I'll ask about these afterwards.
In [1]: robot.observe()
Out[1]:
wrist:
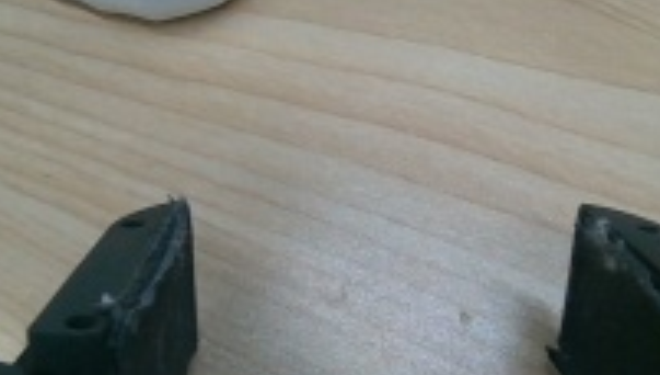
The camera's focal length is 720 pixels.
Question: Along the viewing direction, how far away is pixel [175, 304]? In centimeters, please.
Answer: 8.3

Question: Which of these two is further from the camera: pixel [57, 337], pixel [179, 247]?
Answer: pixel [179, 247]

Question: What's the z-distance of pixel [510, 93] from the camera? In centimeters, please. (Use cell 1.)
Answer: 13.4

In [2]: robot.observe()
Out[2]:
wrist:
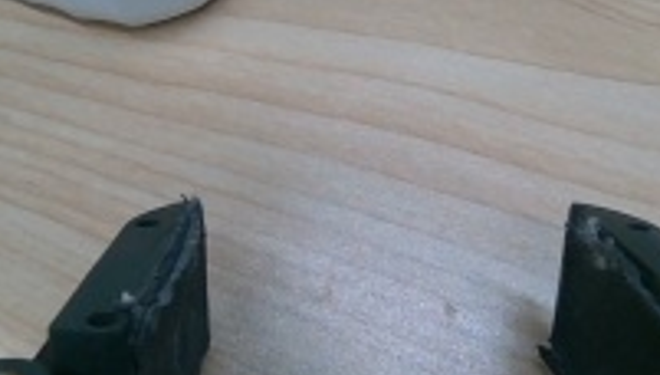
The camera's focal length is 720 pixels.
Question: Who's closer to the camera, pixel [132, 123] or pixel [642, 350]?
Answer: pixel [642, 350]

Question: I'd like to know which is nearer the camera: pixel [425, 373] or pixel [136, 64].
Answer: pixel [425, 373]

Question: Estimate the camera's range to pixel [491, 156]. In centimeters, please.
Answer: 12.6

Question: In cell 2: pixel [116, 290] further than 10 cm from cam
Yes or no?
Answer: no

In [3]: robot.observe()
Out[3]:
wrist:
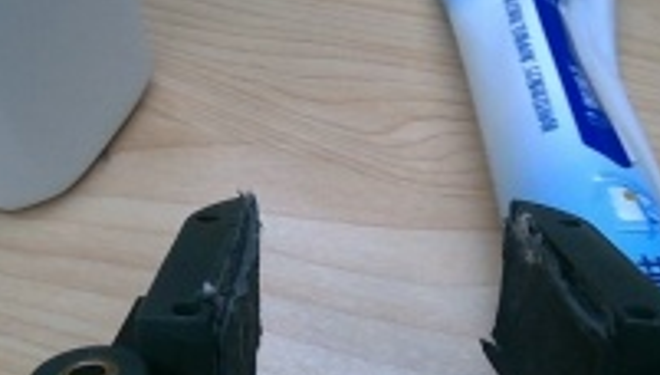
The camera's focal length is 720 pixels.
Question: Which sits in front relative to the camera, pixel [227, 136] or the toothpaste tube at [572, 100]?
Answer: toothpaste tube at [572, 100]

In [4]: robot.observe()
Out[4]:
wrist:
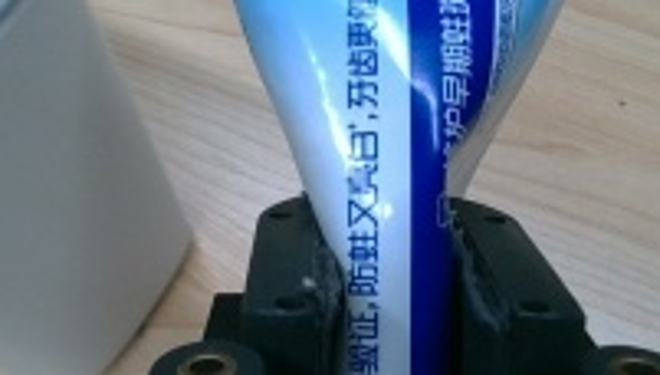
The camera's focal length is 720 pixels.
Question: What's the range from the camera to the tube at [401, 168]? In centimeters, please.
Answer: 8.6

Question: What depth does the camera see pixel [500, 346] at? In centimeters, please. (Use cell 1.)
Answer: 10.7

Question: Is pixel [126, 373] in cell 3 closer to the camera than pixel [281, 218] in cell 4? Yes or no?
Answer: yes

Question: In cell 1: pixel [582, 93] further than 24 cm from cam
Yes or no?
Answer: no

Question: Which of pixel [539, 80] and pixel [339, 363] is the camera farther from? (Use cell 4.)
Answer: pixel [539, 80]

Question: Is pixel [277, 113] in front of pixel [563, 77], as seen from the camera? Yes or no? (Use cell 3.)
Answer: no

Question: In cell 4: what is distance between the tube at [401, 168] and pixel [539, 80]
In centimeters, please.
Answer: 16.6

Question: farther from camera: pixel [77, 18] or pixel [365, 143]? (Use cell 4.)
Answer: pixel [77, 18]

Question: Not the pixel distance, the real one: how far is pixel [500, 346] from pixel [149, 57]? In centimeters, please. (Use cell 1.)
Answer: 8.4

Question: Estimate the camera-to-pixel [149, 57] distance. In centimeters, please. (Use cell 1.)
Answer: 13.8

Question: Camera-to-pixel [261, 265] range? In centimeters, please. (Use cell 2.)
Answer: 11.5

